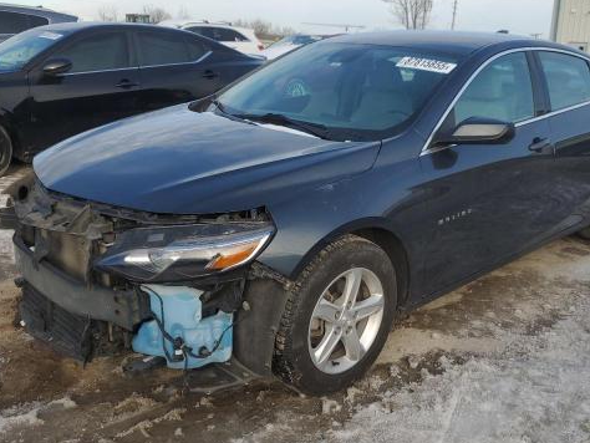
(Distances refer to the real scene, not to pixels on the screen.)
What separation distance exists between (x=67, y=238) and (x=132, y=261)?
0.46m

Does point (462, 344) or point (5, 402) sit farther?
point (462, 344)

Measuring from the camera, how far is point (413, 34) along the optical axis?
167 inches

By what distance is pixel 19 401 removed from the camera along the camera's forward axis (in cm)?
303

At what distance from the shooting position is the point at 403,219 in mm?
3097

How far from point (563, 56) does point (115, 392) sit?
3564 mm

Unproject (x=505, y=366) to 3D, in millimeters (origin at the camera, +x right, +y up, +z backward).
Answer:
(1082, -744, -3342)

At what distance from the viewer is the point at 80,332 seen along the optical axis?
2.80 m

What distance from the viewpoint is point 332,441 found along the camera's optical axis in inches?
108

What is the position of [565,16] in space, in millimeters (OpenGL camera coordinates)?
(10859, 8218, -25819)

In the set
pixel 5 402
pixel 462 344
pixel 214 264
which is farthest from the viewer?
pixel 462 344

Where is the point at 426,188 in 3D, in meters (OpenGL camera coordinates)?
(0.64, 0.16, -3.19)

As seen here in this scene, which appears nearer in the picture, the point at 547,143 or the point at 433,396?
the point at 433,396

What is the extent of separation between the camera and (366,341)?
10.3 ft

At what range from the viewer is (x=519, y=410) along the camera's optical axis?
295 cm

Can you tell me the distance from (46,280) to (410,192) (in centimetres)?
168

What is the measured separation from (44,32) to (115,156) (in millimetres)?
4925

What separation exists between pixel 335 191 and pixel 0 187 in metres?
4.85

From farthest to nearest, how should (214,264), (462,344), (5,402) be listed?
(462,344) → (5,402) → (214,264)

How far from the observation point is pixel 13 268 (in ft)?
14.9

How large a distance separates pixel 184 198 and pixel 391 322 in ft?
4.01

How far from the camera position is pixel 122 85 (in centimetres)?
726

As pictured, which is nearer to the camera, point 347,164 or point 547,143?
point 347,164
